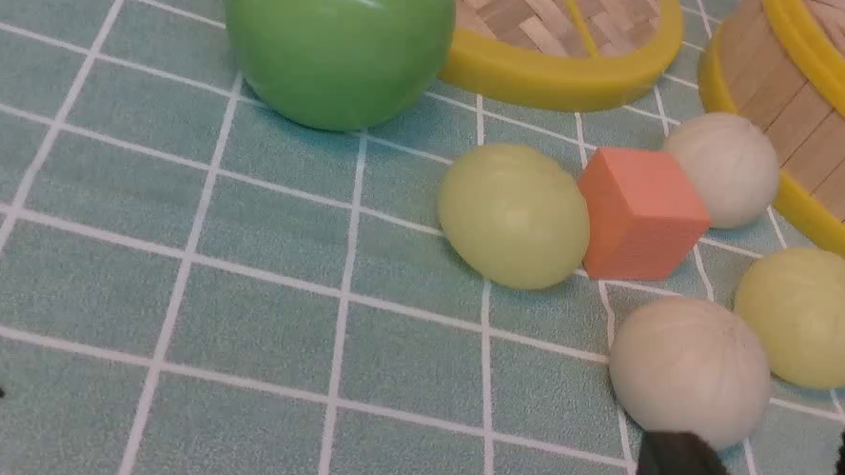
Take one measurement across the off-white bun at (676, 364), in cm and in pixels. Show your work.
Actual size: about 5.2 cm
Endpoints: (611, 347), (770, 389)
Apparent size = sqrt((770 - 611)^2 + (389 - 347)^2) = 164 px
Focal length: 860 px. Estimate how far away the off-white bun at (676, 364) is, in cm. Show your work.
Distance = focal length * actual size / apparent size = 860 * 5.2 / 164 = 27.3 cm
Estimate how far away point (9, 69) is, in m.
0.278
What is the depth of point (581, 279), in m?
0.317
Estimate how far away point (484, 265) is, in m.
0.288
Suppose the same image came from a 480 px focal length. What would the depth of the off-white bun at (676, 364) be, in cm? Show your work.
Distance = focal length * actual size / apparent size = 480 * 5.2 / 164 = 15.2 cm
